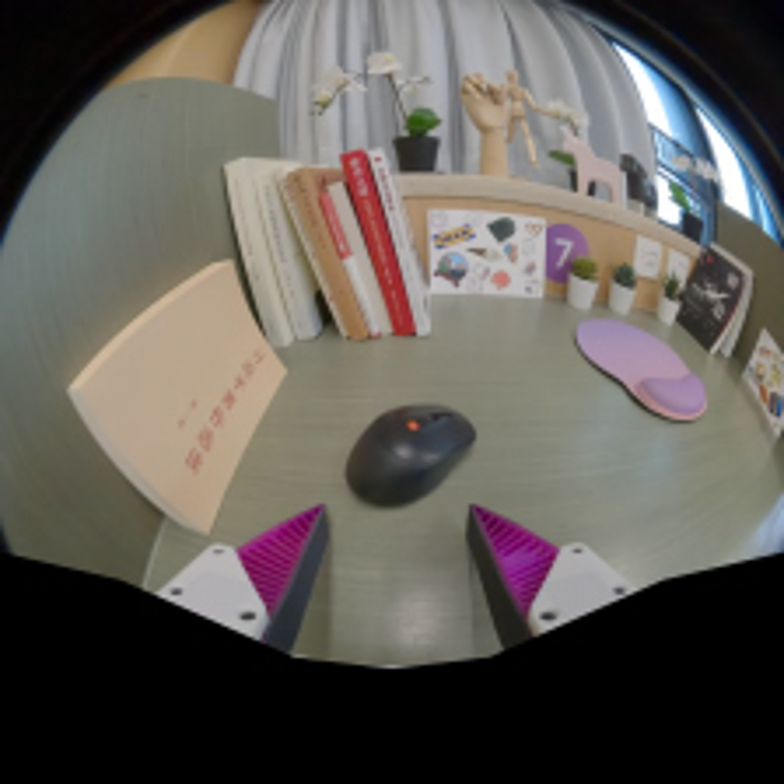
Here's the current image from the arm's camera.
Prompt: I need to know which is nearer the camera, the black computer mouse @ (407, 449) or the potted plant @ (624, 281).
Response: The black computer mouse

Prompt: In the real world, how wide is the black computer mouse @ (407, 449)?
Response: Around 6 centimeters

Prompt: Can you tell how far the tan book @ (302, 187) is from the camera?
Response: Around 27 centimeters

